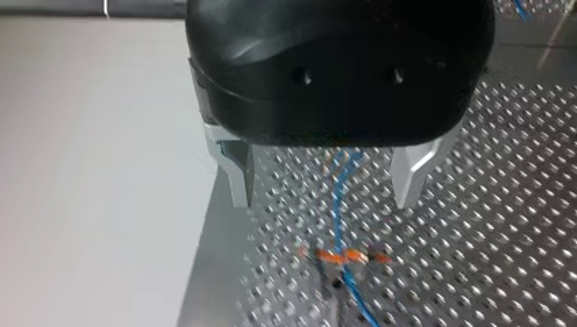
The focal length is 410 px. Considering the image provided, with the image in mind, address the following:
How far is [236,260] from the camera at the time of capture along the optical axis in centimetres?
37.3

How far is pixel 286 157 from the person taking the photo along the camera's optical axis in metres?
0.434

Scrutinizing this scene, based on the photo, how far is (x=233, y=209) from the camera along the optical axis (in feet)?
1.322

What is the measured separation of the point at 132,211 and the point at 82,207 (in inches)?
2.16

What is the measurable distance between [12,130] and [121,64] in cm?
15.4

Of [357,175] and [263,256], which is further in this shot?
[357,175]

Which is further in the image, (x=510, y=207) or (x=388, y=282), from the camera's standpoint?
(x=510, y=207)

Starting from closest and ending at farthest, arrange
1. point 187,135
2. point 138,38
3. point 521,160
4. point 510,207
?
point 510,207
point 521,160
point 187,135
point 138,38

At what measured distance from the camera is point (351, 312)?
0.338 meters

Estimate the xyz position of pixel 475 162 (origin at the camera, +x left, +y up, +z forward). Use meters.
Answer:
(-0.182, 0.010, 0.413)

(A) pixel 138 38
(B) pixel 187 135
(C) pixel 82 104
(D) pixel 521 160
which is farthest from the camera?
(A) pixel 138 38

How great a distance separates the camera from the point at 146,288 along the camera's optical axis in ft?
1.211

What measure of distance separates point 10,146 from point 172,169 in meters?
0.204

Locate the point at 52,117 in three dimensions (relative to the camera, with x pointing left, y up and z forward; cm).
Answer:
(29.1, 6.6, 50.5)

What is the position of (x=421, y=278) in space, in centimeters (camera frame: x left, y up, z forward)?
(-10.9, -8.9, 35.0)

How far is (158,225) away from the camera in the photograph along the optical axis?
40.5cm

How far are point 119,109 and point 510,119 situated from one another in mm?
448

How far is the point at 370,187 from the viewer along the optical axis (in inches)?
15.92

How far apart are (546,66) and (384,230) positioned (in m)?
0.291

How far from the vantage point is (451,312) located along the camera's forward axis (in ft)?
1.097

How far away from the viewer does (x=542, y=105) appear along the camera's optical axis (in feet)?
1.466

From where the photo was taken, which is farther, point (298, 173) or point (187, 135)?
point (187, 135)

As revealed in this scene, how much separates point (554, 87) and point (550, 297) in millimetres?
245
